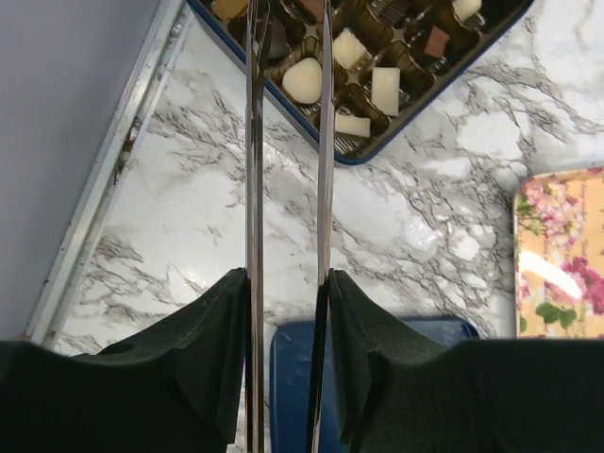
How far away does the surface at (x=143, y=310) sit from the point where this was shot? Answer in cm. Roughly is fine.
It's about 32 centimetres away.
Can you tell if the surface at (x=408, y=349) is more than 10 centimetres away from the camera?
No.
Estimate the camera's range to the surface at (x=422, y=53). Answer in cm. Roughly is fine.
27 centimetres or so.
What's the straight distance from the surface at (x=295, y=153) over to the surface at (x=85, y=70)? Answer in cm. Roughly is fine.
About 17 centimetres apart.
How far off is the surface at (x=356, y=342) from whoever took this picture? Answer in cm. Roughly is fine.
I'd say 8 centimetres.
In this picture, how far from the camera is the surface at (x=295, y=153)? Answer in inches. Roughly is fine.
12 inches or so.
